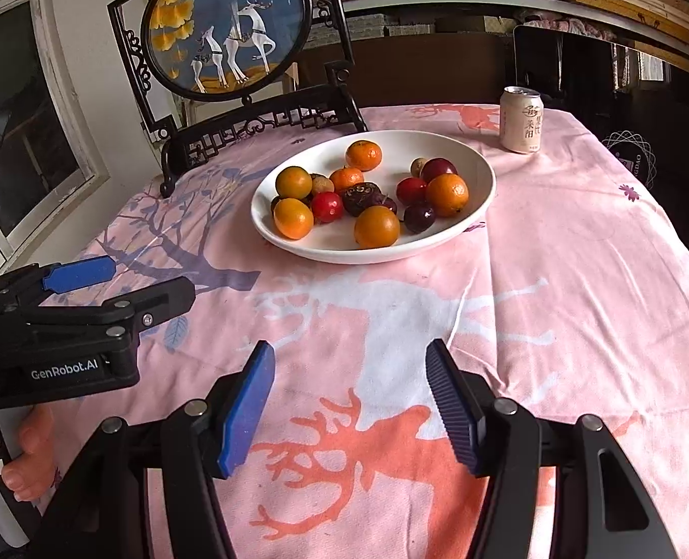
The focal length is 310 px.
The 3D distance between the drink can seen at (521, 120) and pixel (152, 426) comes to 0.465m.
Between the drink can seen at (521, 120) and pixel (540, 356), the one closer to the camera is pixel (540, 356).
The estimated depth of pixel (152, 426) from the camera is 0.070m.
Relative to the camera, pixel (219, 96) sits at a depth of 0.454m.
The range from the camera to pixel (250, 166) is 0.473m.
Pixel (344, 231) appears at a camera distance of 0.295m.
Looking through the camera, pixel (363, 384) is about 0.191m away.
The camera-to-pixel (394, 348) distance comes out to 0.205m.
